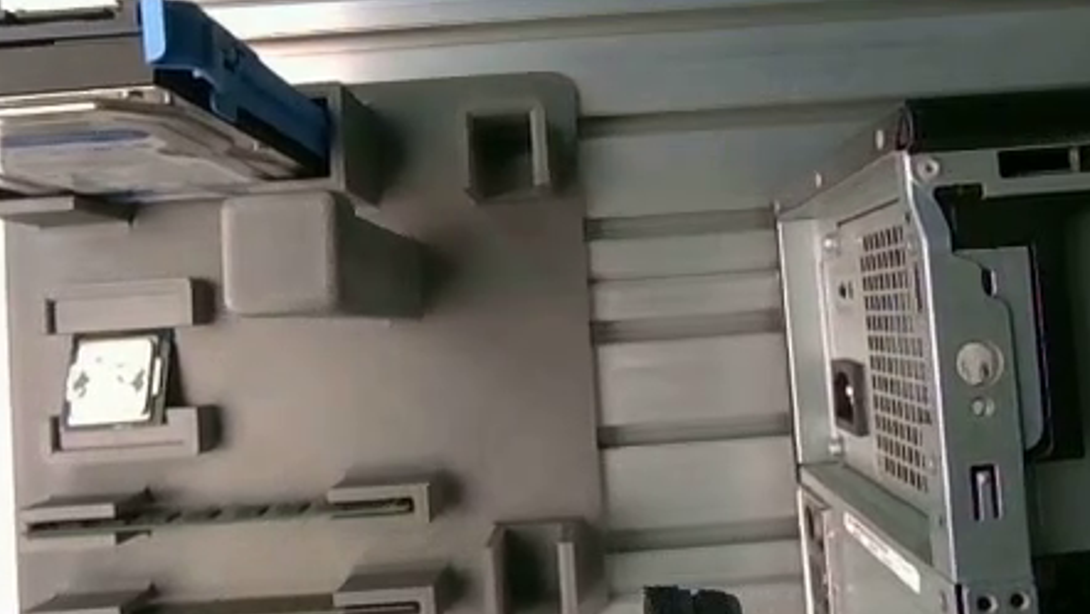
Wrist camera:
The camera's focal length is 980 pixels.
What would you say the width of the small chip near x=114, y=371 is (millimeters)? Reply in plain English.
The span of the small chip near x=114, y=371 from edge to edge is 36mm.

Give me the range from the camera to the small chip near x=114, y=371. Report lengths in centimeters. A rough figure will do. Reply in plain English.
In this image, the depth of the small chip near x=114, y=371 is roughly 36cm.

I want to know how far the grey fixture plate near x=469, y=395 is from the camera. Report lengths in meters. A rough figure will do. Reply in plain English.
The grey fixture plate near x=469, y=395 sits 0.37m from the camera.

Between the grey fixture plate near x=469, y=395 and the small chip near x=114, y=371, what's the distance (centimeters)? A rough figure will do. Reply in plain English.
Taking depth into account, the grey fixture plate near x=469, y=395 and the small chip near x=114, y=371 are 13cm apart.

